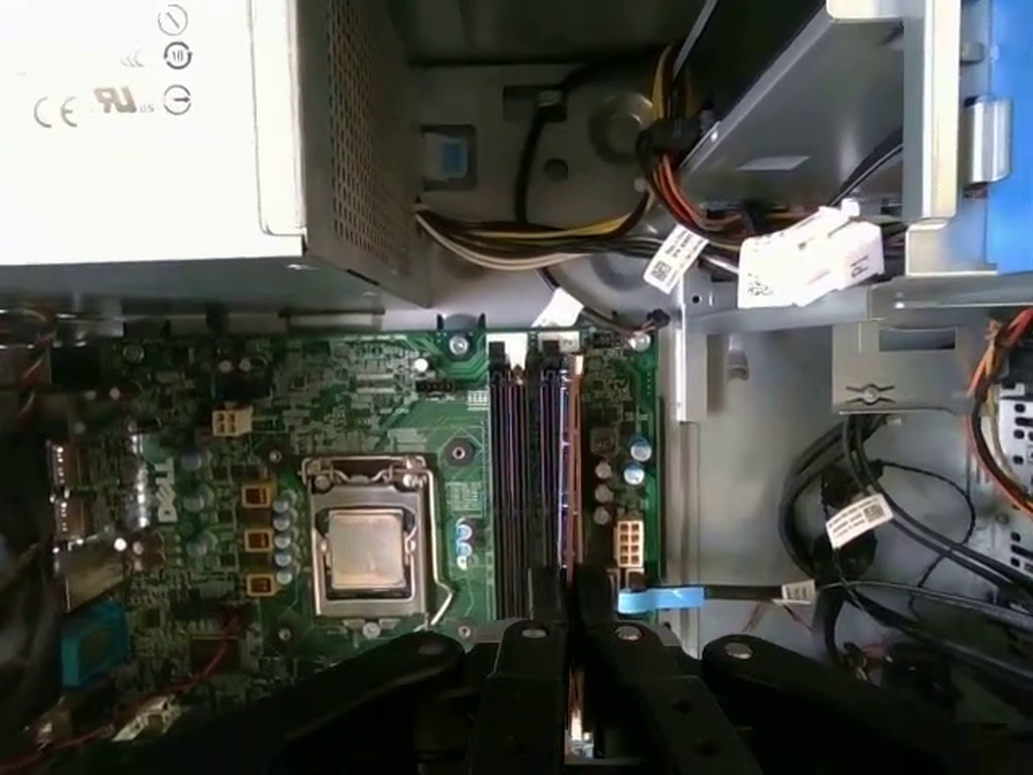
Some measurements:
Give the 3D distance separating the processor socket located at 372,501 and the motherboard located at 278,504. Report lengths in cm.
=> 3.7cm or so.
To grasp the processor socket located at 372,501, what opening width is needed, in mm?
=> Approximately 46mm.
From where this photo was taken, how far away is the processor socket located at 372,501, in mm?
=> The processor socket located at 372,501 sits about 256mm away.
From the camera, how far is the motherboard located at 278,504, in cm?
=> 25.3cm, roughly.
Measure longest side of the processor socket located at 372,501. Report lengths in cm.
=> Best guess, 6.6cm.
